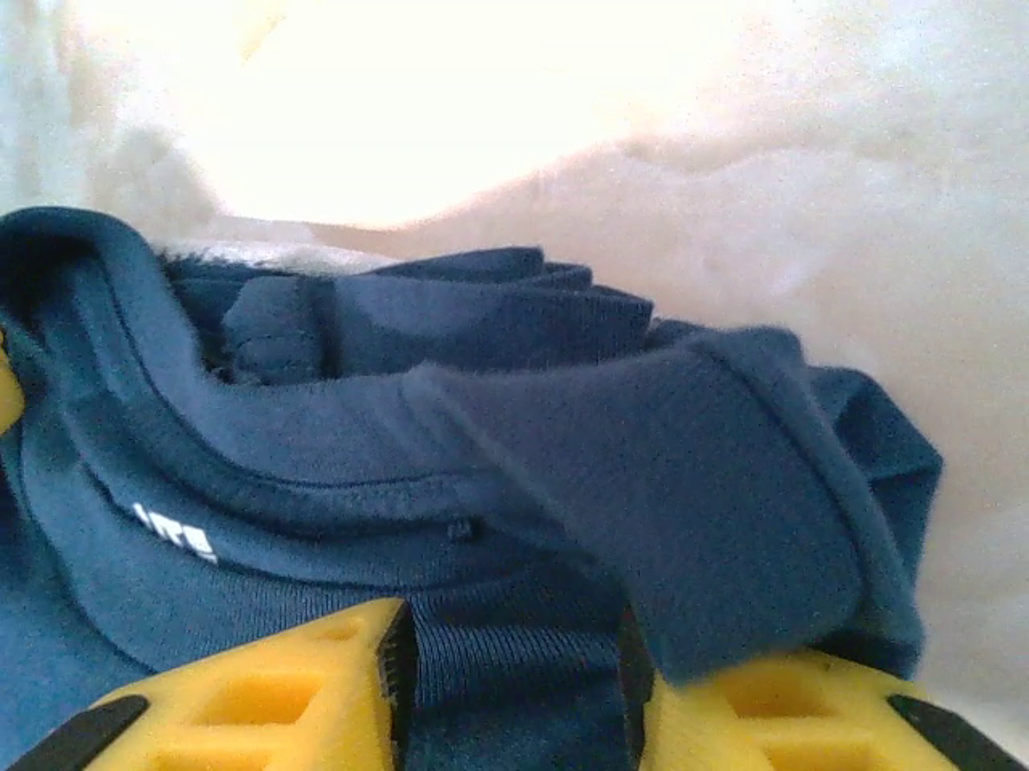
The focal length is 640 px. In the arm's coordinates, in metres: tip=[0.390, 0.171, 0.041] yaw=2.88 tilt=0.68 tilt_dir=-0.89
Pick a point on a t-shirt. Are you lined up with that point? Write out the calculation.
T-shirt: at (323, 434)
Going straight down, the gripper lands at: (553, 607)
Gap right in the image: about -0.039 m
Gap up in the image: about 0.027 m
Image right, in the arm's axes = (cos(yaw), sin(yaw)) = (cos(2.88), sin(2.88)) = (-0.966, 0.259)
Image up, in the arm's axes = (-sin(yaw), cos(yaw)) = (-0.259, -0.966)
Move = gap right * image right + gap up * image up = -0.039 * (-0.966, 0.259) + 0.027 * (-0.259, -0.966) = (0.031, -0.036) m
Target = tip + move = (0.390, 0.171) + (0.031, -0.036) = (0.421, 0.135) m
Length of the move = sqrt(0.031^2 + (-0.036)^2) = 0.048 m
Lined up (within 0.02 m)? 0.048 >= 0.02, so no
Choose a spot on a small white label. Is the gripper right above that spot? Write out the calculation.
Small white label: at (172, 530)
Going straight down, the gripper lands at: (553, 607)
Gap right in the image: about -0.069 m
Gap up in the image: about 0.009 m
Image right, in the arm's axes = (cos(yaw), sin(yaw)) = (cos(2.88), sin(2.88)) = (-0.966, 0.259)
Image up, in the arm's axes = (-sin(yaw), cos(yaw)) = (-0.259, -0.966)
Move = gap right * image right + gap up * image up = -0.069 * (-0.966, 0.259) + 0.009 * (-0.259, -0.966) = (0.064, -0.027) m
Target = tip + move = (0.390, 0.171) + (0.064, -0.027) = (0.454, 0.144) m
Length of the move = sqrt(0.064^2 + (-0.027)^2) = 0.069 m
Lined up (within 0.02 m)? 0.069 >= 0.02, so no
